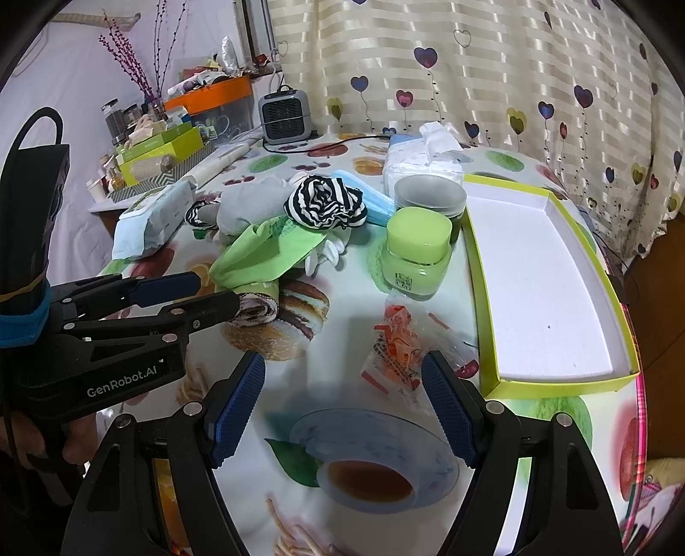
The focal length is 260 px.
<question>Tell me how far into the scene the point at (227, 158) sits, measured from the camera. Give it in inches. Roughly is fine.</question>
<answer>19 in</answer>
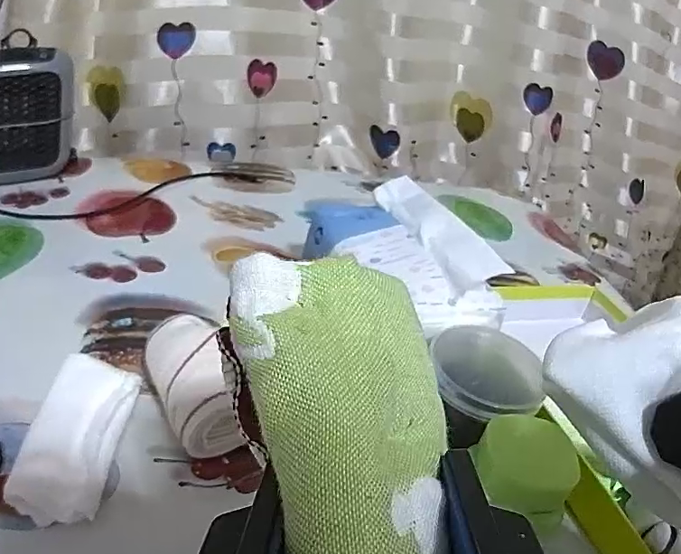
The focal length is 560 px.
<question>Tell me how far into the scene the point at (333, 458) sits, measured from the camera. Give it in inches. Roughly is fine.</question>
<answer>4 in</answer>
